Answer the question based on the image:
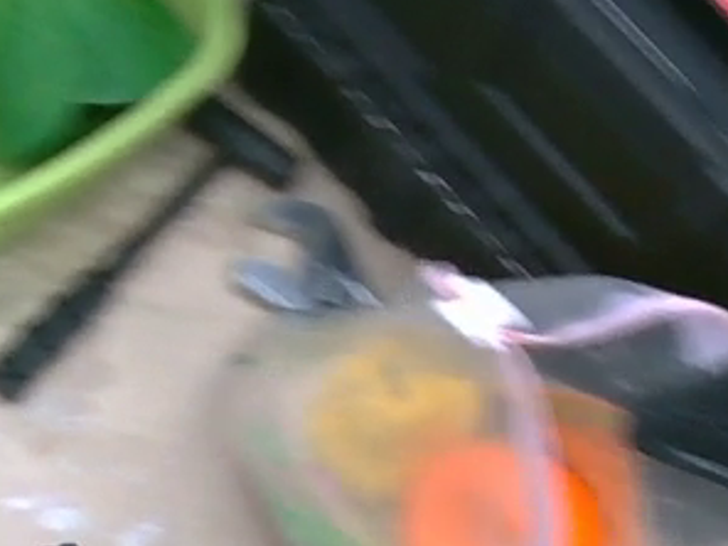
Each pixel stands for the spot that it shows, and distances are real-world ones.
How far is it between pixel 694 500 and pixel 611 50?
0.899ft

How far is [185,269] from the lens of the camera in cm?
56.3

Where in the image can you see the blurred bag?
(485, 542)

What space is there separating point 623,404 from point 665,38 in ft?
0.77

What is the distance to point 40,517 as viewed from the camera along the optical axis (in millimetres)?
484

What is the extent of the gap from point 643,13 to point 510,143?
0.253 ft

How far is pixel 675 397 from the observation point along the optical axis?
244mm

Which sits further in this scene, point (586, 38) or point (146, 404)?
point (146, 404)

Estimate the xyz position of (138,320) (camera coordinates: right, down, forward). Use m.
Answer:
(-0.112, 0.025, 0.543)

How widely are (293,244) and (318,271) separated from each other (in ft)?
0.08

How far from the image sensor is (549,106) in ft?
1.50

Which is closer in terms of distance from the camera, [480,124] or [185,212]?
[480,124]

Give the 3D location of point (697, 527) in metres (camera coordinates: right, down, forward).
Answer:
(0.185, 0.141, 0.567)

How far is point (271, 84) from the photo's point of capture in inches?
23.32

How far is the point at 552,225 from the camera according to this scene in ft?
1.58

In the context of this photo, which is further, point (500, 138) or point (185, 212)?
point (185, 212)

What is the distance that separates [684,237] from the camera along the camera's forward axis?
0.44 metres

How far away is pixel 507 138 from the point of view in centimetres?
47.6
